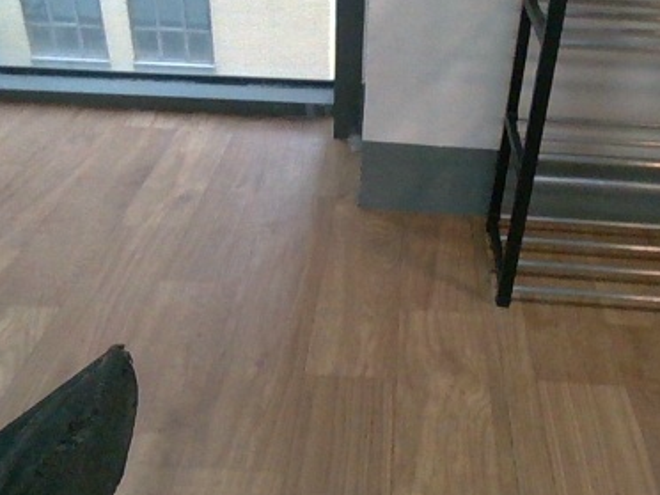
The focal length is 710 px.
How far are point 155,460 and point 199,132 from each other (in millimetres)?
817

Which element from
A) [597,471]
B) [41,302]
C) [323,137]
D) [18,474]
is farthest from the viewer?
[323,137]

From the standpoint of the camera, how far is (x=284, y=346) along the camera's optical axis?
2.784 ft

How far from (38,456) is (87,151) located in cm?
133.2

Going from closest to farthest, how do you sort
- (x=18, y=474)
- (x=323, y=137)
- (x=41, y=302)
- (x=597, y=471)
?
(x=18, y=474) < (x=597, y=471) < (x=41, y=302) < (x=323, y=137)

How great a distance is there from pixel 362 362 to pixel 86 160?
735 millimetres

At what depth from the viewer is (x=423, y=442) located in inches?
28.66

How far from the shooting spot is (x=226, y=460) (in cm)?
71.2

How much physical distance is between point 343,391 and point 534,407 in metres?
0.209

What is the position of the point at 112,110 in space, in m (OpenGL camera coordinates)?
(-0.461, 0.291, -1.511)

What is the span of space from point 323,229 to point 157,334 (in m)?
0.316

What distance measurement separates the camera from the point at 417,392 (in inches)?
30.80

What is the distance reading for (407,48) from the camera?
1.025 meters

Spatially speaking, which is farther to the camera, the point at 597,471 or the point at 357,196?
the point at 357,196

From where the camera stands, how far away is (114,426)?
0.092 m

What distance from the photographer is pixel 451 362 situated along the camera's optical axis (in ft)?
2.694

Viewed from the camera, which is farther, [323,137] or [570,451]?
[323,137]

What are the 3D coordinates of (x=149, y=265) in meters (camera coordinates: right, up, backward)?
(-0.251, -0.024, -1.002)

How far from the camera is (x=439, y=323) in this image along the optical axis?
87.9cm

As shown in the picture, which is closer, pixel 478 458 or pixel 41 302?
pixel 478 458

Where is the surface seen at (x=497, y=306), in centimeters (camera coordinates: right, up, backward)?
(21.6, -7.5, -90.7)

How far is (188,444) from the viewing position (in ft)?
2.395

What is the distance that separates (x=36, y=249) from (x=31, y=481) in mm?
1047
